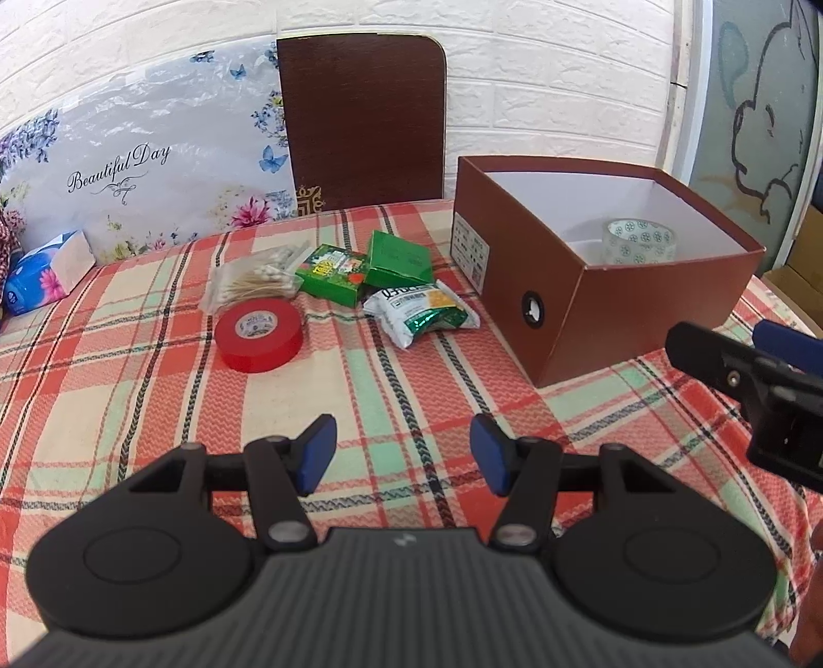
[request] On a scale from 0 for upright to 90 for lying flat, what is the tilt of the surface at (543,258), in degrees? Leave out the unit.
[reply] 1
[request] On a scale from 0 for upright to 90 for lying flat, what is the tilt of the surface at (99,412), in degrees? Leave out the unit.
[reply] 90
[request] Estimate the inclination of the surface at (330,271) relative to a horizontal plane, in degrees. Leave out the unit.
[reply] 9
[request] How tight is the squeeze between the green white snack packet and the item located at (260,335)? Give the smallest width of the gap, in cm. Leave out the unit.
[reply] 5.1
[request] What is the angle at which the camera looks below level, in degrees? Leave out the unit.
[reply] 43
